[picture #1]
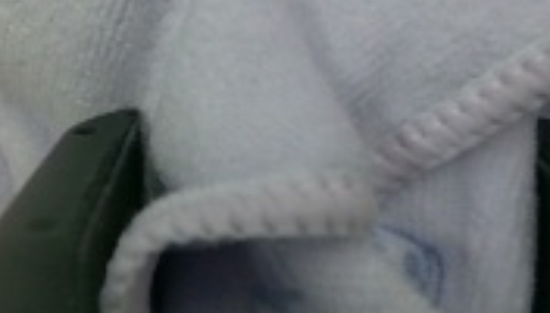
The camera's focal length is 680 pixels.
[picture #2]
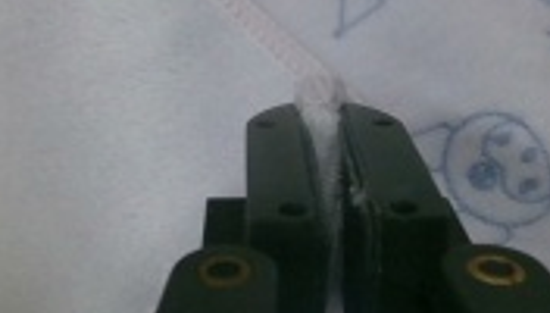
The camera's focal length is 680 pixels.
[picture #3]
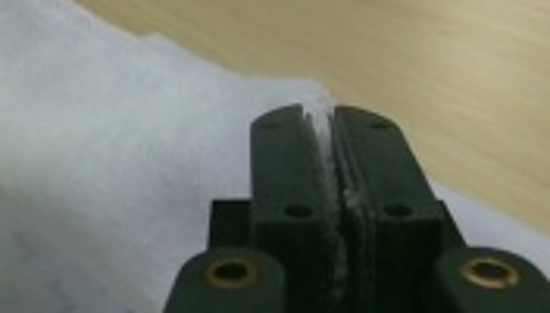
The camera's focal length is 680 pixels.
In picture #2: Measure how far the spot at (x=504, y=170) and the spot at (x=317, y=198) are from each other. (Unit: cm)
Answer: 3.8 cm.
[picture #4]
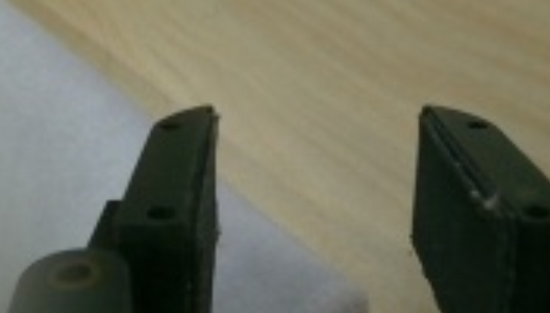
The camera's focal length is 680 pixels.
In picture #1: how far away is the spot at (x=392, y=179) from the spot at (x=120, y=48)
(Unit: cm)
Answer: 4.0 cm.
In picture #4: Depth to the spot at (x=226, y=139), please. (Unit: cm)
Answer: 16.3 cm.
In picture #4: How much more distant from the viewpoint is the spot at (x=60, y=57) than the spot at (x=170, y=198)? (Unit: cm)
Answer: 9.9 cm.
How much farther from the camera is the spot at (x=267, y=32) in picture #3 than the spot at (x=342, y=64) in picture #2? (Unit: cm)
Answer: 39.0 cm.
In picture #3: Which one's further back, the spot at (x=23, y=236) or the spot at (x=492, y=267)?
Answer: The spot at (x=23, y=236).
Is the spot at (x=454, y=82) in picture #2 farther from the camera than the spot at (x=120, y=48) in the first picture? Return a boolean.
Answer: True
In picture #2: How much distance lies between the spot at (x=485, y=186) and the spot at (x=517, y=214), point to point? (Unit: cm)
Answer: 0.7 cm.
